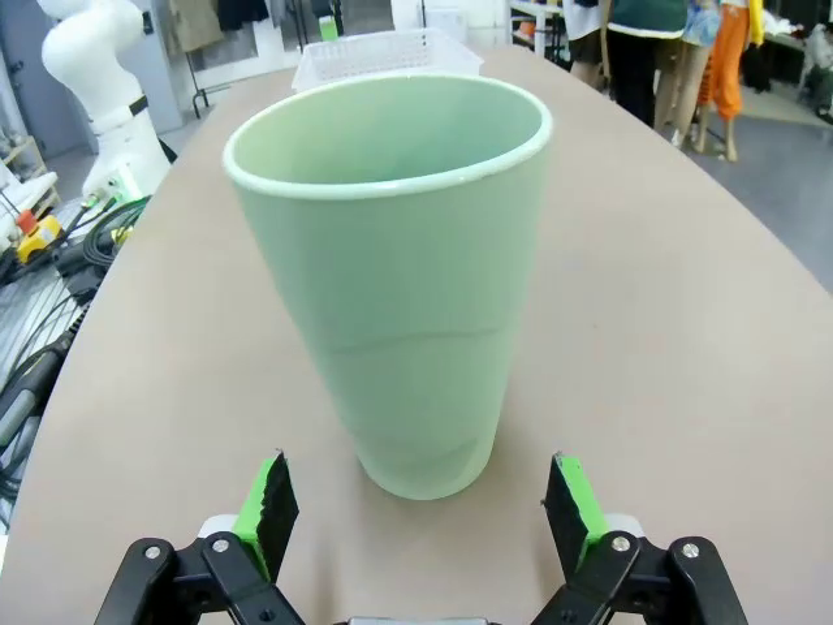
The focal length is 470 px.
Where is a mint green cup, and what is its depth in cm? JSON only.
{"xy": [411, 326], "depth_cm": 11.6}
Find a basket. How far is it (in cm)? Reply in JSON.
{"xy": [423, 51], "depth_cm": 67.2}
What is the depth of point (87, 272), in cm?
60.8
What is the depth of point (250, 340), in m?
0.29
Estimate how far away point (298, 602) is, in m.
0.17
